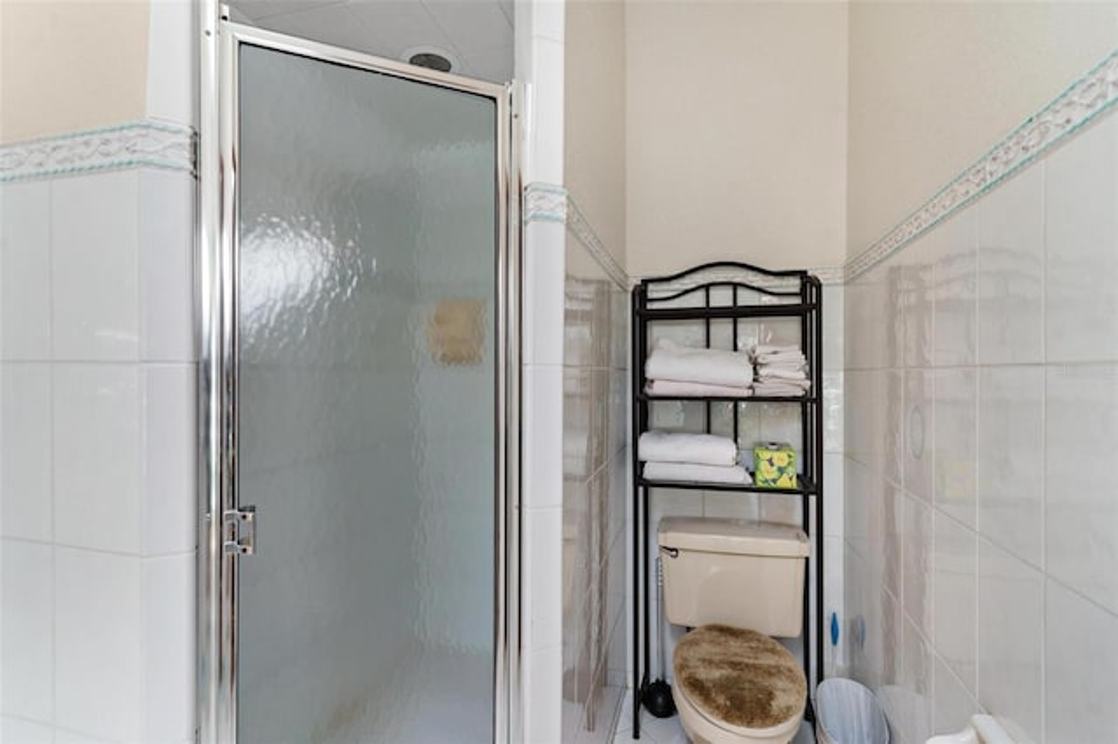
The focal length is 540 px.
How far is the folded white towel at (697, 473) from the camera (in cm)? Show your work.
Endpoints: (643, 471), (750, 475)
True span ≈ 33.2 cm
Span in the image = √((750 - 643)² + (475 - 471)²) = 107 px
Depth = focal length · true span / span in the image = 540 · 33.2 / 107 = 167.6 cm
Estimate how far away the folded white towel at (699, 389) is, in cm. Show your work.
Endpoints: (645, 387), (753, 391)
True span ≈ 33.1 cm
Span in the image = √((753 - 645)² + (391 - 387)²) = 108 px
Depth = focal length · true span / span in the image = 540 · 33.1 / 108 = 165.5 cm
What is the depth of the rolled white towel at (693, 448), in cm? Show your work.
Endpoints: (638, 445), (737, 451)
True span ≈ 30.8 cm
Span in the image = √((737 - 638)² + (451 - 445)²) = 99 px
Depth = focal length · true span / span in the image = 540 · 30.8 / 99 = 168.0 cm
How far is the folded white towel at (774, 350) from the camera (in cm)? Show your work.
Endpoints: (752, 350), (800, 348)
True span ≈ 14.7 cm
Span in the image = √((800 - 752)² + (350 - 348)²) = 48 px
Depth = focal length · true span / span in the image = 540 · 14.7 / 48 = 165.4 cm
